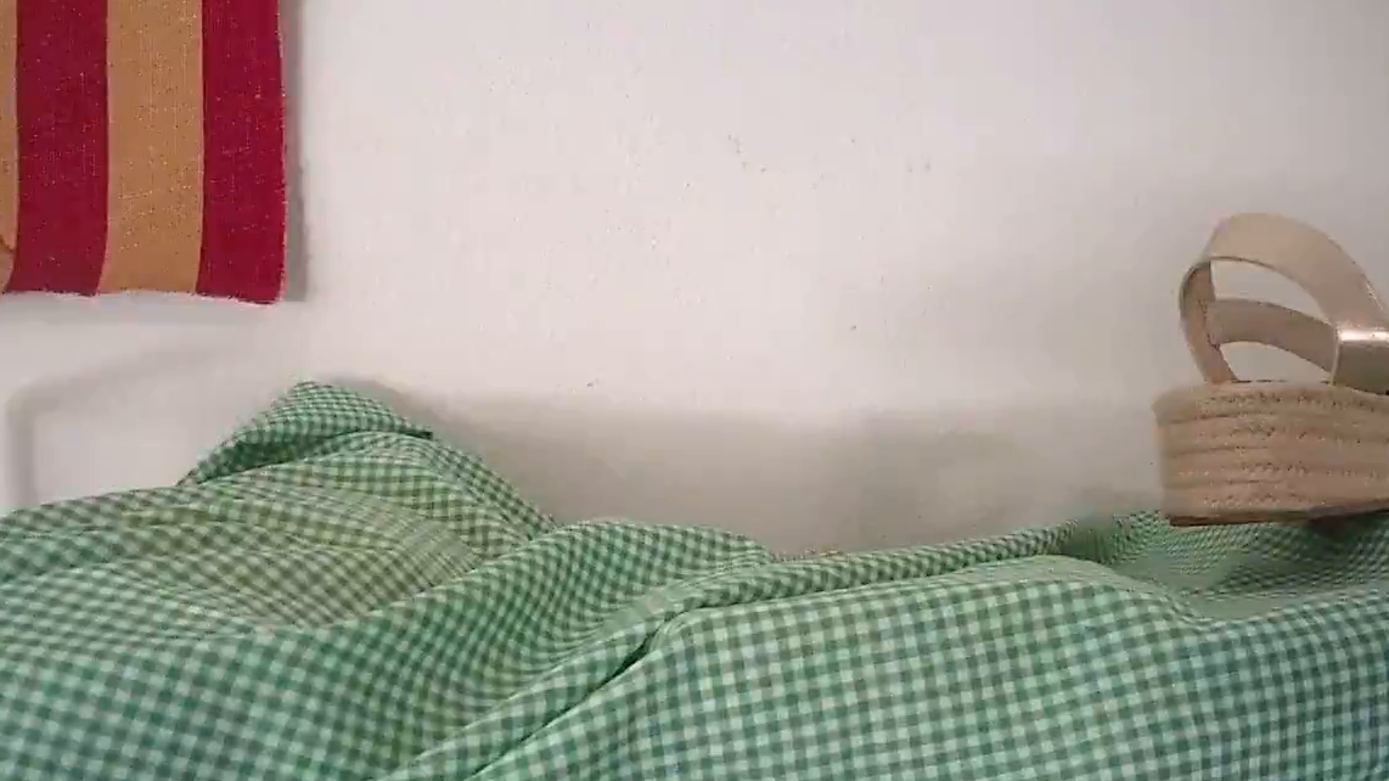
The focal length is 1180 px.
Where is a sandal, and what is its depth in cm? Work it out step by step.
Location: (1361, 442)
Edges: (1352, 260), (1371, 511)
Apparent span = √((1371 − 1352)² + (511 − 260)²) = 252 px
Physical span ≈ 10.1 cm
Distance from the camera = focal length × physical span ÷ apparent span = 1180 × 10.1 ÷ 252 = 47.3 cm
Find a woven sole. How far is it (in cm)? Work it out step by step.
Location: (1242, 450)
Edges: (1364, 393), (1368, 512)
Apparent span = √((1368 − 1364)² + (512 − 393)²) = 119 px
Physical span ≈ 4.8 cm
Distance from the camera = focal length × physical span ÷ apparent span = 1180 × 4.8 ÷ 119 = 47.6 cm
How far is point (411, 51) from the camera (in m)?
0.623
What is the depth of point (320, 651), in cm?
32.1
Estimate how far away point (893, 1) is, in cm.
65.9
